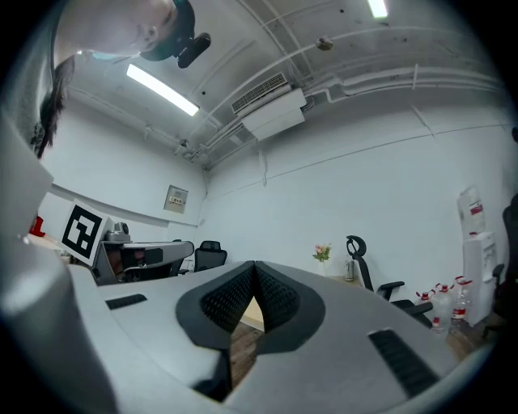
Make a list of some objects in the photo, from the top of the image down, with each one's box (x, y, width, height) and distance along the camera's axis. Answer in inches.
white air conditioner: [231, 73, 60, 43]; 58.2 in
white air conditioner: [242, 89, 64, 51]; 60.4 in
gray wall box: [163, 185, 26, 28]; 94.1 in
black office chair: [194, 241, 33, 31]; 69.7 in
flower vase: [319, 261, 8, 16]; 32.1 in

